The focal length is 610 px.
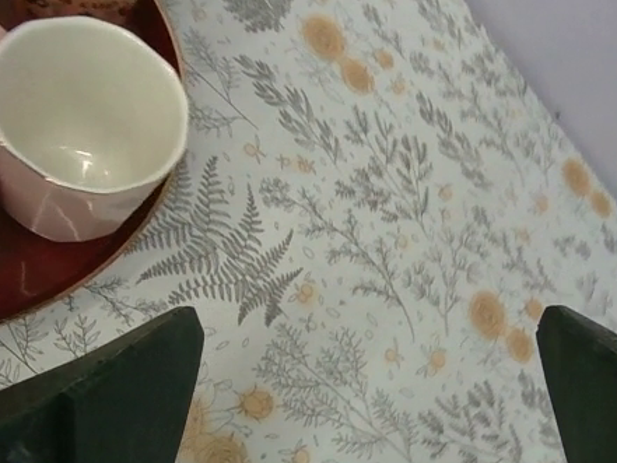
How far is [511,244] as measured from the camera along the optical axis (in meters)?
0.52

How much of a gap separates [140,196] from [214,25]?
211mm

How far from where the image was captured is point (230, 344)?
1.268 ft

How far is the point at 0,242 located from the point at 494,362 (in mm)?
355

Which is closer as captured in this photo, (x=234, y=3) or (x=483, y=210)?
(x=234, y=3)

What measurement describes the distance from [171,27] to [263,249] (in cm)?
15.7

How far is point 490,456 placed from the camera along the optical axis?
444 mm

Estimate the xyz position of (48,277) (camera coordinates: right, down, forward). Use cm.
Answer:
(-14.4, 2.6, 35.2)

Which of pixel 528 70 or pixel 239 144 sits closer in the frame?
pixel 239 144

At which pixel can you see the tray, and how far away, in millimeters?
(70, 269), 358 millimeters

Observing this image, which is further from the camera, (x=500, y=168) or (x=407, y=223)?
(x=500, y=168)

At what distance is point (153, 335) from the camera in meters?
0.12

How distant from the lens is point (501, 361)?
0.48 metres

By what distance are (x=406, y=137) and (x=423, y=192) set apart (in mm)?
49

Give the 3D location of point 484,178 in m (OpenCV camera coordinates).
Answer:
(0.158, -0.048, 0.529)

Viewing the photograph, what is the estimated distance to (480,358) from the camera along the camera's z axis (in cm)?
46.9

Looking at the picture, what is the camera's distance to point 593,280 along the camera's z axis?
555 mm

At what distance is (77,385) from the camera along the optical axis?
3.80 inches
